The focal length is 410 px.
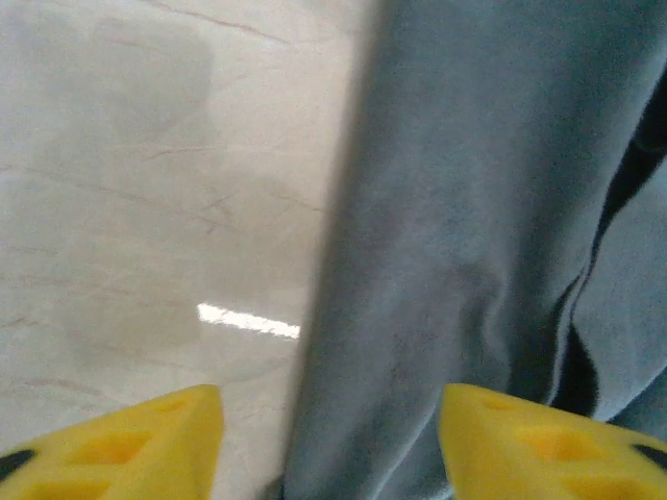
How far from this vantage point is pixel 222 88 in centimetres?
8.7

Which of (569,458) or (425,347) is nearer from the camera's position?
(569,458)

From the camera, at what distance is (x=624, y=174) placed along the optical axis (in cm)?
12.0

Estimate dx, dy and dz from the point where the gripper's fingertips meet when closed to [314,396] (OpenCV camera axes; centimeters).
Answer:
(-0.5, 0.8, 2.8)

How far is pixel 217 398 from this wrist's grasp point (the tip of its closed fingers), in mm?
25

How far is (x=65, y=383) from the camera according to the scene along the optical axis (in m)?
0.095

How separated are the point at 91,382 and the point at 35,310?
0.022 metres

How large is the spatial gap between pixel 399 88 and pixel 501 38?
0.109ft

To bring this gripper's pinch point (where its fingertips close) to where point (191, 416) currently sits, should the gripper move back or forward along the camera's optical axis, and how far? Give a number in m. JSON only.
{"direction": "back", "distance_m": 0.019}

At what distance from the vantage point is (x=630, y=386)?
131 mm

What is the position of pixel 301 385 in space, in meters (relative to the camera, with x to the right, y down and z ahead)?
(-0.008, 0.040, 0.123)

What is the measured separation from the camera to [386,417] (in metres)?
0.132

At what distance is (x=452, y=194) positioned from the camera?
0.390 ft

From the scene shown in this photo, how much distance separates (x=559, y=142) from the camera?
0.115 metres

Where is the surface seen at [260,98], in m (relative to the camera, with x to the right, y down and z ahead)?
(-0.015, -0.034, 0.091)

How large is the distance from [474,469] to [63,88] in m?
0.102

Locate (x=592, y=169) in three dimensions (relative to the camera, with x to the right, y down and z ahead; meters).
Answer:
(0.077, -0.024, 0.117)

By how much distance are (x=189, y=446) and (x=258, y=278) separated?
0.044 metres

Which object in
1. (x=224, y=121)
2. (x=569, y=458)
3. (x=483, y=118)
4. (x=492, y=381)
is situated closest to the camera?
(x=569, y=458)

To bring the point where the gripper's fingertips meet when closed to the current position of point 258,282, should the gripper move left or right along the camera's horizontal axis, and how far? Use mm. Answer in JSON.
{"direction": "left", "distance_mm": 18}

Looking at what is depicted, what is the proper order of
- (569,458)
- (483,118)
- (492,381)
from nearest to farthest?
(569,458) < (483,118) < (492,381)

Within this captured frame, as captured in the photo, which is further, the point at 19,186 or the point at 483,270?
the point at 483,270

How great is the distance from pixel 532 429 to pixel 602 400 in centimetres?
7.6

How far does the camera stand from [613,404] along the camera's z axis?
12.8cm

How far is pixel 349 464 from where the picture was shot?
0.440ft

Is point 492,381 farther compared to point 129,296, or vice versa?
point 492,381

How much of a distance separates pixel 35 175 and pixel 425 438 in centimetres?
13.8
